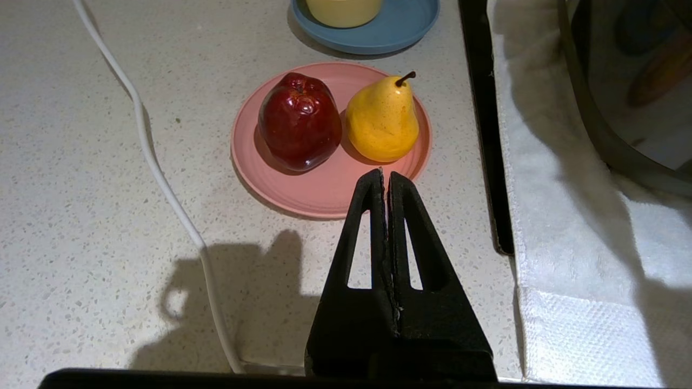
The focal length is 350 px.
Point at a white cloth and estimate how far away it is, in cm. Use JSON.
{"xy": [604, 230], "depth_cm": 31.8}
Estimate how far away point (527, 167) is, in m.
0.355
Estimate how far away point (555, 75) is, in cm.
41.4
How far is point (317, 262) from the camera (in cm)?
31.3
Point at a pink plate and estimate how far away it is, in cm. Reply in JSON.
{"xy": [311, 193], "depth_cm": 34.2}
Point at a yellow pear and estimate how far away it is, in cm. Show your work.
Position in the image: (380, 111)
Edges: (379, 80), (385, 162)
Size in the image = sqrt((385 - 379)^2 + (162 - 80)^2) = 82 px
Physical size ≈ 7.7 cm
Distance from the camera = focal length * physical size / size in the image = 350 * 7.7 / 82 = 32.9 cm
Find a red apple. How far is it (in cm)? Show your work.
Position in the image: (299, 114)
Edges: (270, 91), (332, 153)
Size in the image = sqrt((332 - 270)^2 + (153 - 91)^2) = 88 px
Physical size ≈ 7.5 cm
Distance from the camera = focal length * physical size / size in the image = 350 * 7.5 / 88 = 29.8 cm
